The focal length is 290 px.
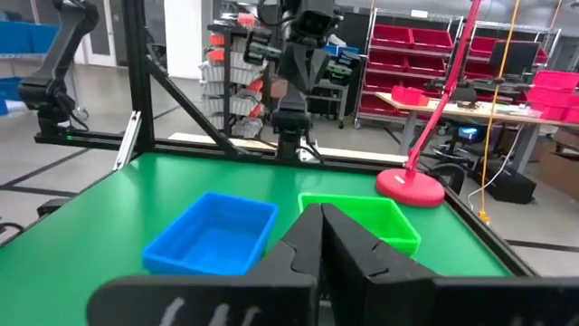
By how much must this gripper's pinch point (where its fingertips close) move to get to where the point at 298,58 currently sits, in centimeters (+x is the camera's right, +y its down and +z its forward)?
(0.3, -17.9, 33.3)

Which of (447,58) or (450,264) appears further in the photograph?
(447,58)

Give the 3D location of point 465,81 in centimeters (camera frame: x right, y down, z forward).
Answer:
(189.2, -89.5, 313.8)

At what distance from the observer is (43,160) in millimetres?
2649

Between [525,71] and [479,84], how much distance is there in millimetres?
474

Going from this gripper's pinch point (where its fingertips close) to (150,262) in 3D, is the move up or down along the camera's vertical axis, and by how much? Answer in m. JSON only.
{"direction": "down", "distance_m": 0.081}

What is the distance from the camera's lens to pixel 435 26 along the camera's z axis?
3.90m

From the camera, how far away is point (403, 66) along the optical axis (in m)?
3.71

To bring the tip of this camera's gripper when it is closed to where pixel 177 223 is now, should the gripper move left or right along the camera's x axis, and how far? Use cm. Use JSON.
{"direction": "left", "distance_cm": 14.8}

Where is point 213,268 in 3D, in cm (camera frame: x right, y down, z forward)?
(-10.1, 13.5, 38.3)

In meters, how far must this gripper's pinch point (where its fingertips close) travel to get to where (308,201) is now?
0.35

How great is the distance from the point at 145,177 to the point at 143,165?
0.224 ft

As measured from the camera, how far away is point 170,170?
0.65 metres

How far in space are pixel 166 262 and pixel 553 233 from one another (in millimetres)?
2816

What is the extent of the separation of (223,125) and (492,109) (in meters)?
2.31

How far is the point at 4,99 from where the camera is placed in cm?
301.5

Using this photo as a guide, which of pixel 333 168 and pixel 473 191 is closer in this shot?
pixel 333 168

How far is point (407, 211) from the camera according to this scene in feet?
1.93

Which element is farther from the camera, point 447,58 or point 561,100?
point 447,58

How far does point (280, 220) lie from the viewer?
514 millimetres

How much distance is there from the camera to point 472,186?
283.7 centimetres

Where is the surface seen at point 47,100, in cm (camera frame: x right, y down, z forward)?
(-58.3, -15.6, 69.6)

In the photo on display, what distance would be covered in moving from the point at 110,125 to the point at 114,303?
385.9cm

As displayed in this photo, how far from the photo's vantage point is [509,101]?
3020 mm

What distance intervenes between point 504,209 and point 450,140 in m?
1.12

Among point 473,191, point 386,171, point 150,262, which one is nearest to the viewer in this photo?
point 150,262

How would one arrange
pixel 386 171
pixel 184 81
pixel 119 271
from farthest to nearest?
pixel 184 81 → pixel 386 171 → pixel 119 271
